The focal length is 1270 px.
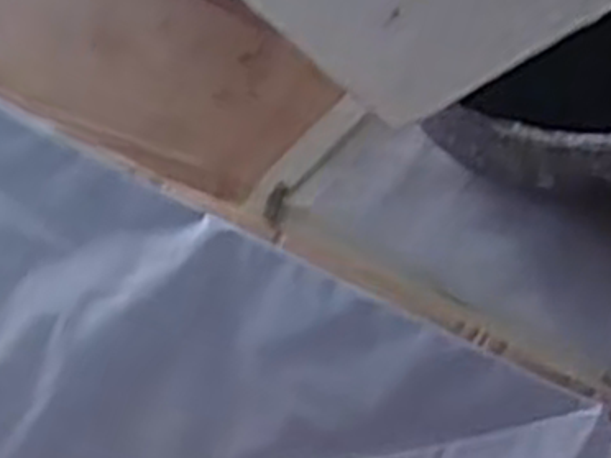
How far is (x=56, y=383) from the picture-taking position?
1.870 feet

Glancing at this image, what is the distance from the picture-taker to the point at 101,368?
0.57 m

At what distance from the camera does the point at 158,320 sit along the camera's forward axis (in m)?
0.60

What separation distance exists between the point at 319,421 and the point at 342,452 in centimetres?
1.8

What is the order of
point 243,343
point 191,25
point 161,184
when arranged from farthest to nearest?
point 191,25 → point 161,184 → point 243,343

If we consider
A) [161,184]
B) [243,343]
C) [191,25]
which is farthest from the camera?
[191,25]

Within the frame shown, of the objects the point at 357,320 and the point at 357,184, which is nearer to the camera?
the point at 357,320

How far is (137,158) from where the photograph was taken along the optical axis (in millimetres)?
712

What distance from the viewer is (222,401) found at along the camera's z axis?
22.43 inches

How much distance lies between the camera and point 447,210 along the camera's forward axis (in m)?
0.65

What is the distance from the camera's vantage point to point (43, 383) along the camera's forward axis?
570mm

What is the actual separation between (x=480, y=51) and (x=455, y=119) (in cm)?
3.4

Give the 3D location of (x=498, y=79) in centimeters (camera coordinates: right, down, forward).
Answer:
(9.1, -7.1, 59.9)

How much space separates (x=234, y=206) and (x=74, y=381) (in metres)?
0.15

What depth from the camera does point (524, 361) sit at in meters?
0.58

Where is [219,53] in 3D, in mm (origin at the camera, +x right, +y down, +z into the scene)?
(-52, -106, 765)

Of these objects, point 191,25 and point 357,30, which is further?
point 191,25

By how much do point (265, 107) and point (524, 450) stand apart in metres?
0.26

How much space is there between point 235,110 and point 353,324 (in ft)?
0.59

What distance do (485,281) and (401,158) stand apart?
0.09 metres

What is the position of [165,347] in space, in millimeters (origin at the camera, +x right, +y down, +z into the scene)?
(-64, 54, 584)

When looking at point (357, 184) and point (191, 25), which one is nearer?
point (357, 184)

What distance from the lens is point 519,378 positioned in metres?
0.58
